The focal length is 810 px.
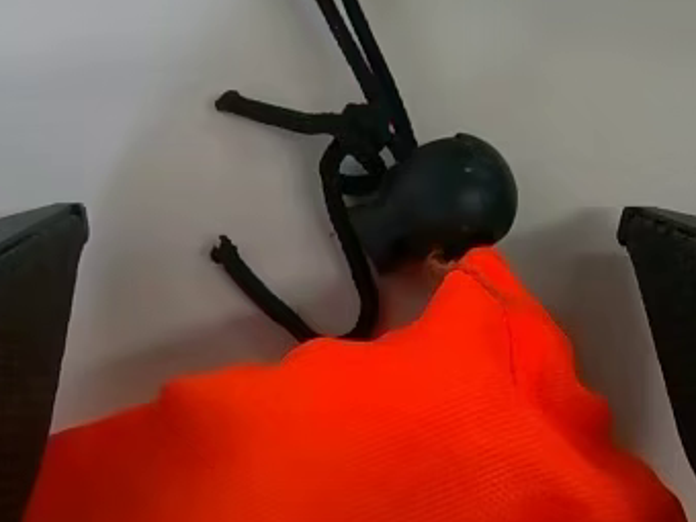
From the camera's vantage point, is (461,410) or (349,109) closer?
(461,410)

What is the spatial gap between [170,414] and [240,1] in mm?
62

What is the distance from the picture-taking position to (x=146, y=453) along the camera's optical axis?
0.294ft

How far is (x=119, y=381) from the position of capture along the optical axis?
0.344 ft

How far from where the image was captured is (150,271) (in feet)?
0.36

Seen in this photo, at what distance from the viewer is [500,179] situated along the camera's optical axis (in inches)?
4.06

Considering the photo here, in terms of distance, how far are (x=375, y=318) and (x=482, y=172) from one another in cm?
2.4

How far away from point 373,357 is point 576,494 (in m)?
0.03

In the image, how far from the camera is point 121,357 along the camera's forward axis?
0.11m

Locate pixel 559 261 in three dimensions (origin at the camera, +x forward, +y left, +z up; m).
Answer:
(0.116, -0.029, 0.000)

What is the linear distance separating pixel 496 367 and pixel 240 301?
0.120ft

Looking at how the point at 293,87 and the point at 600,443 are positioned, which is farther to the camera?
the point at 293,87

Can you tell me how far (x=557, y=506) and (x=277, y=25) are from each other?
7.4 cm

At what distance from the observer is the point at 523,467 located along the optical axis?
8.6 centimetres

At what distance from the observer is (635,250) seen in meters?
0.10

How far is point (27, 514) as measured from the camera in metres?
0.09

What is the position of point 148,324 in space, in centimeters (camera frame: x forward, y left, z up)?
(10.7, 2.7, -0.8)

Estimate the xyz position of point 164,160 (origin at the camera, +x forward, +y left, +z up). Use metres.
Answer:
(0.113, 0.026, 0.014)

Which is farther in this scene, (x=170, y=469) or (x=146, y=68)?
(x=146, y=68)

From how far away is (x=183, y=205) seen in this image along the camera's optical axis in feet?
0.37

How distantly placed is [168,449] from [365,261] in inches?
1.49
